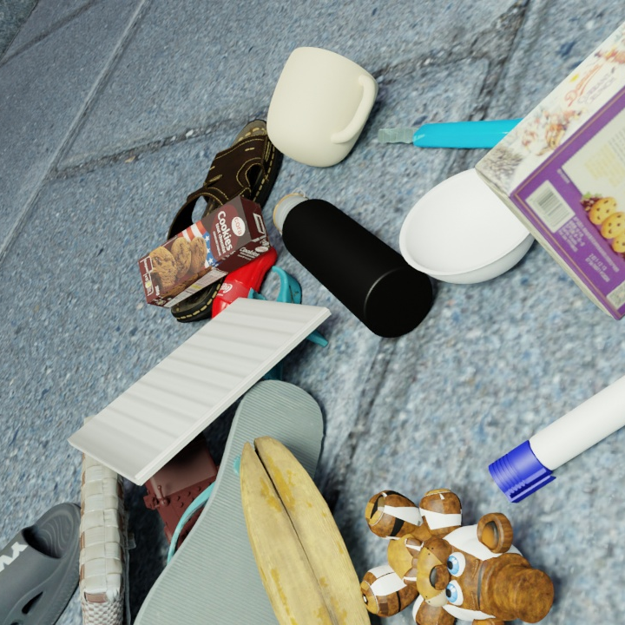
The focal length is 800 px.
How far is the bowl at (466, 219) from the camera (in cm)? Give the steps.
Edge pixels: (423, 195), (497, 277)
Actual span across the line of sight: about 8.3 cm
Apparent span = sqrt((497 - 423)^2 + (277 - 195)^2) = 110 px
Depth = focal length * actual span / apparent span = 800 * 8.3 / 110 = 60.4 cm
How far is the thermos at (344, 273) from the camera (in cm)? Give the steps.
Edge pixels: (275, 205), (421, 322)
Actual span across the line of sight: about 16.6 cm
Apparent span = sqrt((421 - 275)^2 + (322 - 205)^2) = 187 px
Depth = focal length * actual span / apparent span = 800 * 16.6 / 187 = 71.0 cm
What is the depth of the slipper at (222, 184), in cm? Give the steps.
Edge pixels: (265, 122), (172, 314)
Actual span across the line of sight: about 23.7 cm
Apparent span = sqrt((265 - 172)^2 + (314 - 122)^2) = 213 px
Depth = focal length * actual span / apparent span = 800 * 23.7 / 213 = 89.0 cm
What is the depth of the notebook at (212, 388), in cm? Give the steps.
Edge pixels: (101, 464), (280, 303)
Actual span across the line of sight: about 20.4 cm
Apparent span = sqrt((280 - 101)^2 + (464 - 303)^2) = 241 px
Depth = focal length * actual span / apparent span = 800 * 20.4 / 241 = 67.7 cm
